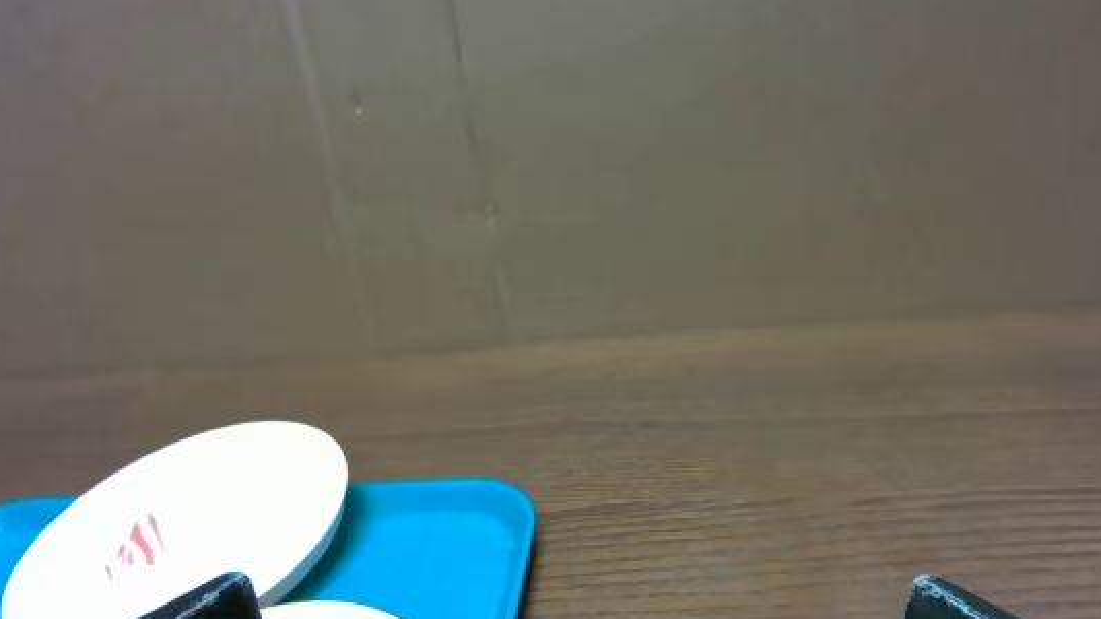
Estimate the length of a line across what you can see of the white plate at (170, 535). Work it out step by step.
Actual size ≈ 18.5 cm
Edges: (11, 577), (346, 488)
Apparent size = √((346 − 11)² + (577 − 488)²) = 347 px
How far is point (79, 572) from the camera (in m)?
0.385
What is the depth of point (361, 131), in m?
0.587
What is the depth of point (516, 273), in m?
0.623
